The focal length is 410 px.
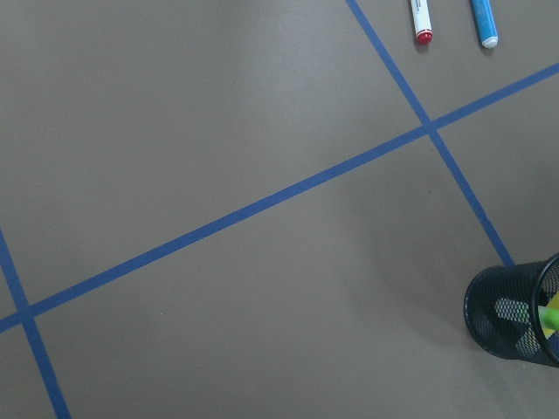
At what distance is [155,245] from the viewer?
0.358 meters

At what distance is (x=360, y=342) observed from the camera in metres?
0.354

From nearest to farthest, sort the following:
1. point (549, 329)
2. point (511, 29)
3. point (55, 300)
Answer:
point (549, 329) → point (55, 300) → point (511, 29)

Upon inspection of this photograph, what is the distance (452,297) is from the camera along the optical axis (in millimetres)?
369

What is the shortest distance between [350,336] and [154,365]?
0.169 m

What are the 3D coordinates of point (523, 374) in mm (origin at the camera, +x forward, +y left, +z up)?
(359, -217, -145)

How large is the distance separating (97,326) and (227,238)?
131 mm

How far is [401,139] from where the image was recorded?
39.9cm

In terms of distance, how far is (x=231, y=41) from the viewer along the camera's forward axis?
1.334ft

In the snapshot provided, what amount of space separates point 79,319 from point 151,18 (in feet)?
0.965

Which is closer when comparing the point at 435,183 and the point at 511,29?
the point at 435,183

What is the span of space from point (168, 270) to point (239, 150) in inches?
5.02

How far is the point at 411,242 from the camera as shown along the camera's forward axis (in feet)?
1.237

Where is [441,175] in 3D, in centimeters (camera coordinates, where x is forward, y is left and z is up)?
(39.4, -15.7, 3.4)

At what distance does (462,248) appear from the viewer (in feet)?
1.245

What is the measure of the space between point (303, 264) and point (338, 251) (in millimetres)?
34

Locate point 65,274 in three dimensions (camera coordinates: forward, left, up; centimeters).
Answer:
(34.7, 18.4, -5.4)

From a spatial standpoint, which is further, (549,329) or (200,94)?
(200,94)

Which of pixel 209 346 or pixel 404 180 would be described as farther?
pixel 404 180

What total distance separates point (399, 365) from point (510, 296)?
108mm

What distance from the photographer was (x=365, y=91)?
40.7cm

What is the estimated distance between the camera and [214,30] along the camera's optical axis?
0.408 meters

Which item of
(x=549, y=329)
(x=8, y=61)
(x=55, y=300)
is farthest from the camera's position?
(x=8, y=61)
